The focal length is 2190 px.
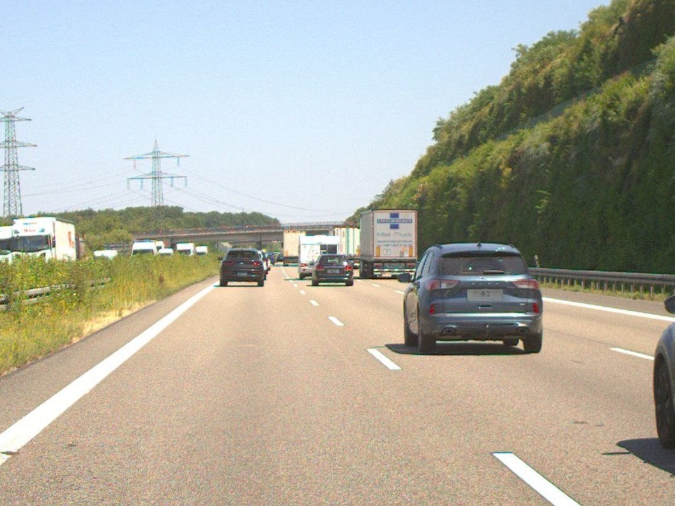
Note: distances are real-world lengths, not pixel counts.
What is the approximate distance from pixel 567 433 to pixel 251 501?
5463 mm

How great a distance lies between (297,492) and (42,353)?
1604 cm

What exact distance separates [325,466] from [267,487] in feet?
4.29

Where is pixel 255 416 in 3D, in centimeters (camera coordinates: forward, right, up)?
(1996, -75, -149)

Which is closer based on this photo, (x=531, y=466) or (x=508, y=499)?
(x=508, y=499)

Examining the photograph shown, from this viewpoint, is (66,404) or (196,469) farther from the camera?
(66,404)

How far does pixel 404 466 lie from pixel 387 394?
299 inches

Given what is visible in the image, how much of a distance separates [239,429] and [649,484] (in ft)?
17.2

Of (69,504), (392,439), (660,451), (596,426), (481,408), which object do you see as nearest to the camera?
(69,504)

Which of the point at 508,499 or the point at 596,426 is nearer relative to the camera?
the point at 508,499

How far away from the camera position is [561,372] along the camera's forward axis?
88.6 ft

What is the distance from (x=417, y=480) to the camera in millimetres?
14582

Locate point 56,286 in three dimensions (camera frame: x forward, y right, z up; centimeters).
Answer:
(4613, -595, -72)

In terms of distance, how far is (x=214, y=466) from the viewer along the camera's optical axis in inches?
608

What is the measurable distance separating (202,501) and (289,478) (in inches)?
54.0

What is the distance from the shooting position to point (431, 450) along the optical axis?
1684cm

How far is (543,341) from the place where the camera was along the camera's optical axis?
105 feet

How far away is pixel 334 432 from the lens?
18.3m

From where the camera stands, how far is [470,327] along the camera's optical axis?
101ft

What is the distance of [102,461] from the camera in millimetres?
15811

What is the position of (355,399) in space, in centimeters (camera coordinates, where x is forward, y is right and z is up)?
(2243, 19, -149)

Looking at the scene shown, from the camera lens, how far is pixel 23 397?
22584 mm

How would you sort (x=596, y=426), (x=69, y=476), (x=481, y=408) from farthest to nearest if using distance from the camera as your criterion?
1. (x=481, y=408)
2. (x=596, y=426)
3. (x=69, y=476)
